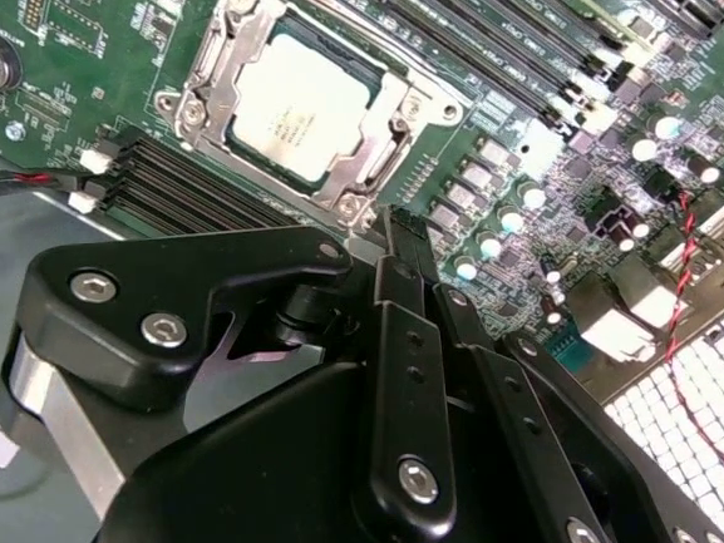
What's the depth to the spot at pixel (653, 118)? From the lens, the spot at pixel (653, 118) is about 17.4 centimetres away.
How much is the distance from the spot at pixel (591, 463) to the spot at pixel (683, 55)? In the real scene, the spot at pixel (591, 463) and the spot at pixel (683, 55) are separated by 14.3 centimetres, point to point.
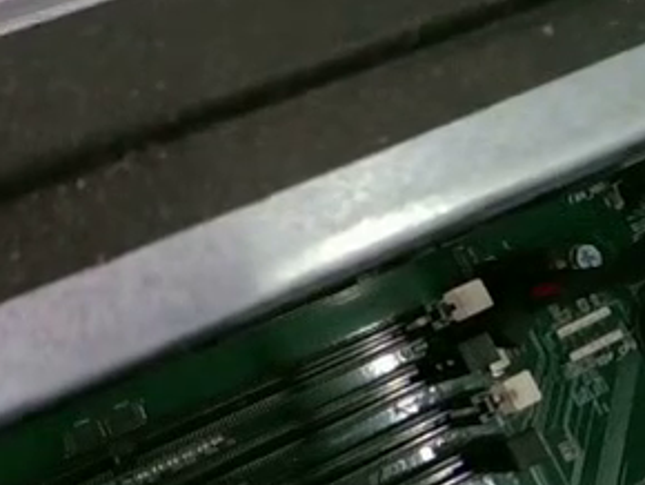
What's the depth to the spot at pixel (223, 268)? From the lens, the spot at pixel (223, 268) is about 4.6 centimetres away.
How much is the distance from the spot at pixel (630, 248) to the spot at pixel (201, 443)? In the real scene, the spot at pixel (630, 248) and the spot at pixel (201, 443) are separated by 11.2 centimetres, point to point.
